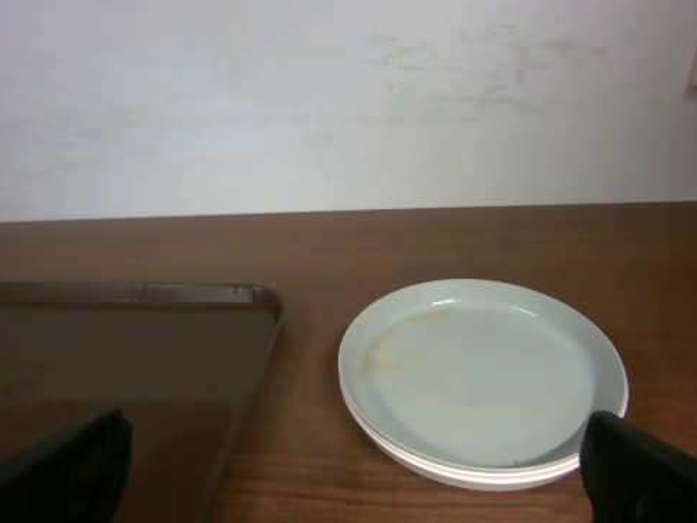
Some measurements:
distance to the tray near [66, 362] minus distance to the point at [280, 497]: 12.0 centimetres
the point at [681, 100] distance to camera: 53.0 centimetres
distance camera to the point at [289, 29]: 53.0 centimetres
the point at [93, 392] to the tray near [66, 362] dist: 5.5 centimetres
the point at [93, 392] vs the point at [7, 76] farther: the point at [7, 76]
viewer distance to the point at [225, 167]: 61.7 centimetres
distance camera to the point at [670, 82]: 52.1 centimetres
